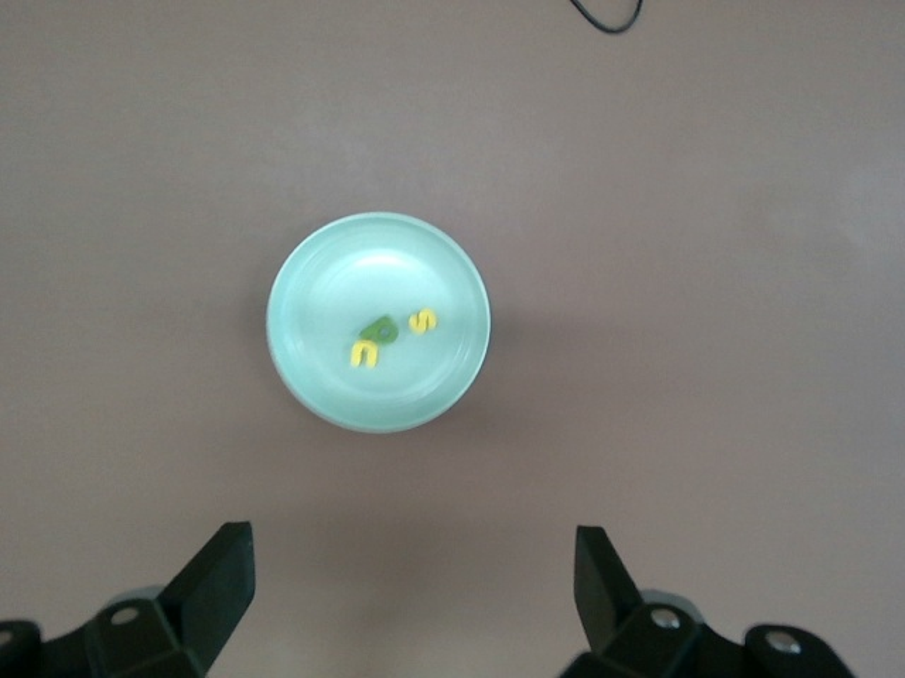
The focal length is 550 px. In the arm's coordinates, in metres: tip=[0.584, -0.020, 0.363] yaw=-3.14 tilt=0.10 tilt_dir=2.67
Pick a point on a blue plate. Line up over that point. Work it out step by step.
Blue plate: at (378, 310)
Going straight down, the gripper lands at: (405, 343)
Gap right in the picture ~ -0.025 m
Gap up in the picture ~ 0.032 m
Picture right, in the arm's axes = (cos(yaw), sin(yaw)) = (cos(-3.14), sin(-3.14)) = (-1.000, -0.002)
Picture up, in the arm's axes = (-sin(yaw), cos(yaw)) = (0.002, -1.000)
Move = gap right * picture right + gap up * picture up = -0.025 * (-1.000, -0.002) + 0.032 * (0.002, -1.000) = (0.025, -0.032) m
New position = tip + move = (0.584, -0.020) + (0.025, -0.032) = (0.609, -0.052) m
Distance to move = sqrt(0.025**2 + (-0.032)**2) = 0.041 m
Lined up before moving (within 0.02 m)? 0.041 >= 0.02, so no
